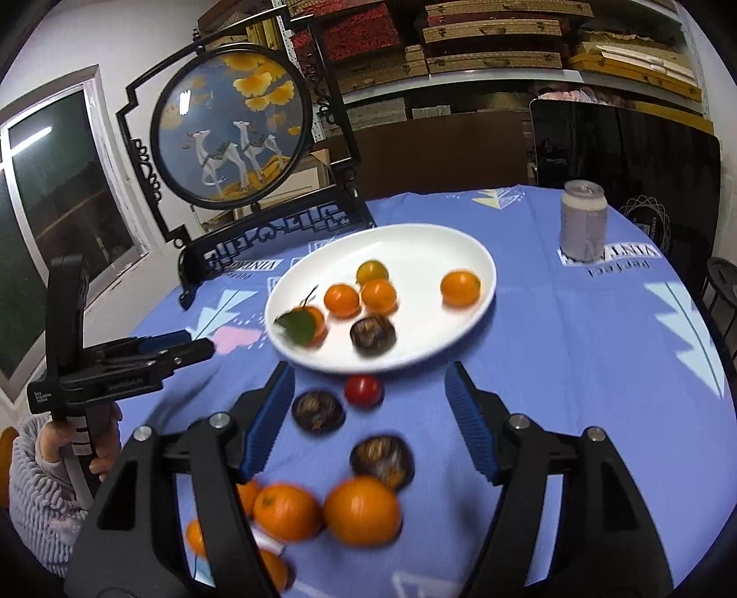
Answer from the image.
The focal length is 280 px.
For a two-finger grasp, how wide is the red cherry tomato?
Approx. 1.2 inches

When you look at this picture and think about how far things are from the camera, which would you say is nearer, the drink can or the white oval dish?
The drink can

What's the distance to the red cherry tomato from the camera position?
Approx. 8.0 inches

